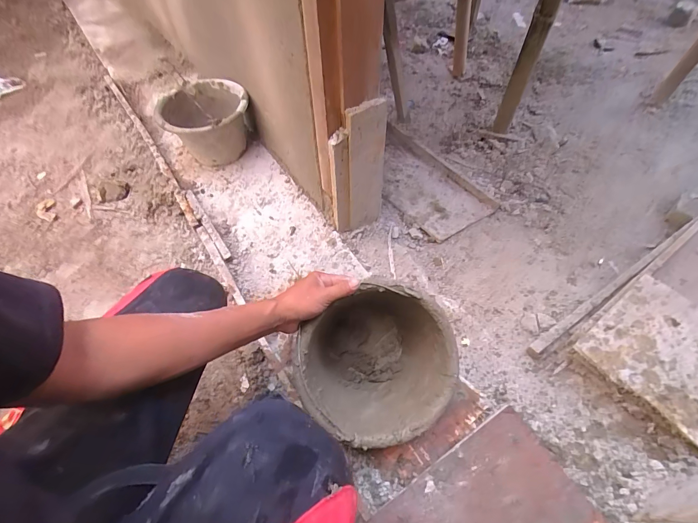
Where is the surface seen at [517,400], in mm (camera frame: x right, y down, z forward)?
(331, 272, 667)

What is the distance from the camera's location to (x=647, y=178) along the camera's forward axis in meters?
1.163

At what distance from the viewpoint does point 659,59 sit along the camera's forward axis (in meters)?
1.571

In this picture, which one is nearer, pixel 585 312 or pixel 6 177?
pixel 585 312

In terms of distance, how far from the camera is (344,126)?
69.8cm

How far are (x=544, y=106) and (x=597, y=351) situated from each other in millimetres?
1215

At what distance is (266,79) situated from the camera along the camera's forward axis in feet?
2.720

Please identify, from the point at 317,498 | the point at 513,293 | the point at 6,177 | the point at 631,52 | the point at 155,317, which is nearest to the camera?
the point at 317,498

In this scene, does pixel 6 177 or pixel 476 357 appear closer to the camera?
pixel 476 357

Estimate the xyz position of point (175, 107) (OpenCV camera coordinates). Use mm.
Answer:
(-498, -444, 980)

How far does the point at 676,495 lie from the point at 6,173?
1.776 m

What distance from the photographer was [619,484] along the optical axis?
56.8cm

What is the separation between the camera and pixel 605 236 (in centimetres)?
105.3

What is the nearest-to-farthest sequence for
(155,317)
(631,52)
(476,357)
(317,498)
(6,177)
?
(317,498) → (155,317) → (476,357) → (6,177) → (631,52)

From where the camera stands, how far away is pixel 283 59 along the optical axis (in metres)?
0.707

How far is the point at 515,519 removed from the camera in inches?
20.54

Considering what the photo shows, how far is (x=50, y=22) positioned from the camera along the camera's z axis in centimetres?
191.6

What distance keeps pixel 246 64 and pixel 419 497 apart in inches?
40.53

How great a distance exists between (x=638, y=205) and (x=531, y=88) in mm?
693

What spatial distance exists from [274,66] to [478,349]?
30.36 inches

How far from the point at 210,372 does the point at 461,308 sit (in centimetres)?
57.9

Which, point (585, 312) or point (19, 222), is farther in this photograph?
point (19, 222)

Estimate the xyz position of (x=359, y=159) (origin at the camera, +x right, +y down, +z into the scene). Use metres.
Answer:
(0.026, -0.238, 0.794)
